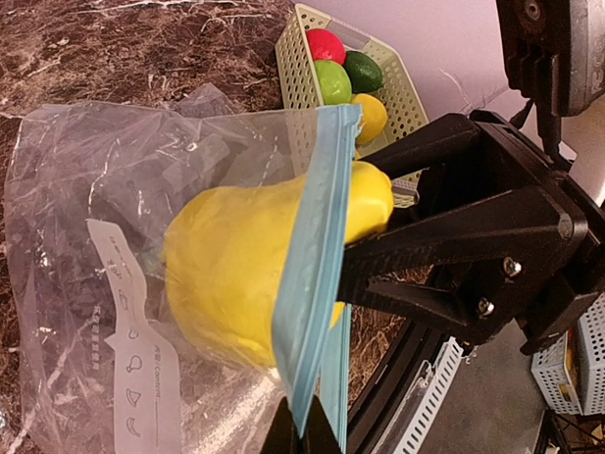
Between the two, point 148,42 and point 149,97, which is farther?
point 148,42

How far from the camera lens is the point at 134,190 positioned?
0.893 ft

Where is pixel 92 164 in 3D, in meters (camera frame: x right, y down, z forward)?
(-0.193, -0.059, 0.265)

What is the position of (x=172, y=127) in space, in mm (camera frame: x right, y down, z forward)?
(-132, -101, 314)

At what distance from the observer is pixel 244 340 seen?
10.9 centimetres

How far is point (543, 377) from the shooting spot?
52.6cm

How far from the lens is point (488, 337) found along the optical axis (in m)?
0.11

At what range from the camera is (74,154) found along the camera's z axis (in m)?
0.26

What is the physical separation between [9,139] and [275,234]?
306mm

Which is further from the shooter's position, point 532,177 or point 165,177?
point 165,177

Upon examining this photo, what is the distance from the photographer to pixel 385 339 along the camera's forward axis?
37.6 centimetres

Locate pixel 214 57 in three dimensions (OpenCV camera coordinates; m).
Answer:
(-0.116, -0.226, 0.399)

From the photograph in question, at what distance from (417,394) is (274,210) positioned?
1.211 ft

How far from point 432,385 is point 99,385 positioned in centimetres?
38.5

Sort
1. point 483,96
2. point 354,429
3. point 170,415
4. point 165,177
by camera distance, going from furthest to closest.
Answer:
point 483,96, point 354,429, point 165,177, point 170,415

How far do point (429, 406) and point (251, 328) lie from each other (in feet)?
1.24

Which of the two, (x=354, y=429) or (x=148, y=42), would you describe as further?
(x=148, y=42)

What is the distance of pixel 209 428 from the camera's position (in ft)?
0.79

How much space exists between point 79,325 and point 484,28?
0.71 m

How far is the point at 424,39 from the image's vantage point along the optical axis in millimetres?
546

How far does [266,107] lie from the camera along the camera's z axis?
41.2cm

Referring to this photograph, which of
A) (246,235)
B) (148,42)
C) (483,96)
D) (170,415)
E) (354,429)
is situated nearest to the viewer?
(246,235)

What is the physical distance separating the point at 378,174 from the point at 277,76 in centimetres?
39.8
